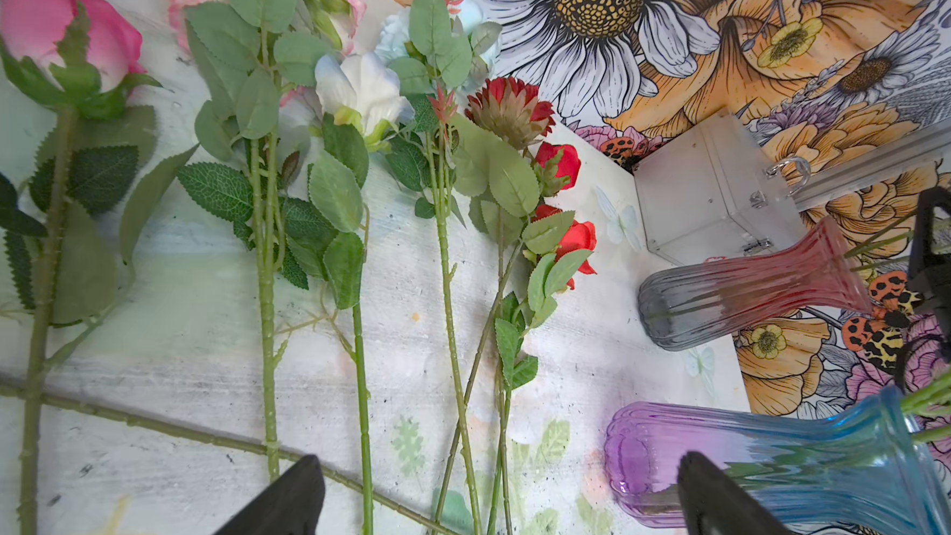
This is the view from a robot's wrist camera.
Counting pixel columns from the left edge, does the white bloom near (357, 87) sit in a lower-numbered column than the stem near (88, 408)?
No
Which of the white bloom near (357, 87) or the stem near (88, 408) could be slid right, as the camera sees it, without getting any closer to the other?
The white bloom
